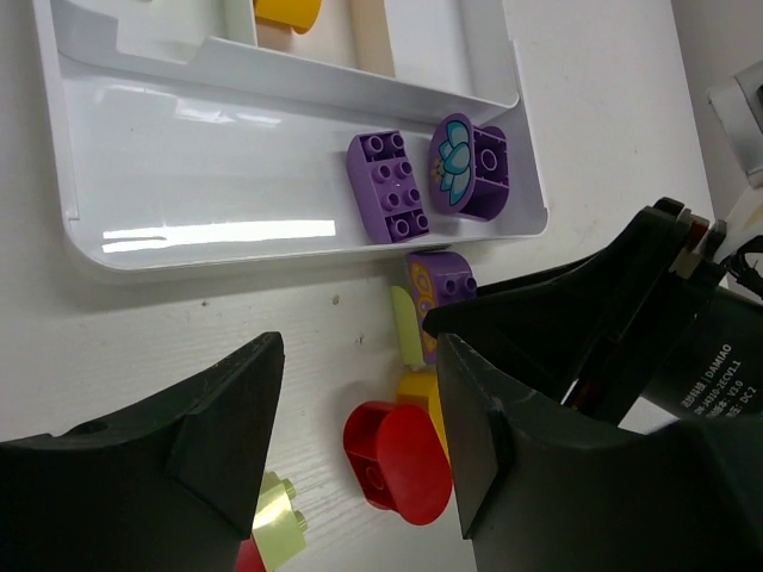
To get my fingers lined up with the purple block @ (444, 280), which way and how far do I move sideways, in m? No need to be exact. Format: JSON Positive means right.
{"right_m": 0.04}
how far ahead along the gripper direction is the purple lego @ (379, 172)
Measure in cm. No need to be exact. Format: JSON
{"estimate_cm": 13}
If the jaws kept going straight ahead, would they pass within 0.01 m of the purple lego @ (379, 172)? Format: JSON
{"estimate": false}
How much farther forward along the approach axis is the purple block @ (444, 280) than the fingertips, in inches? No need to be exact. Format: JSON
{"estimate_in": 3}
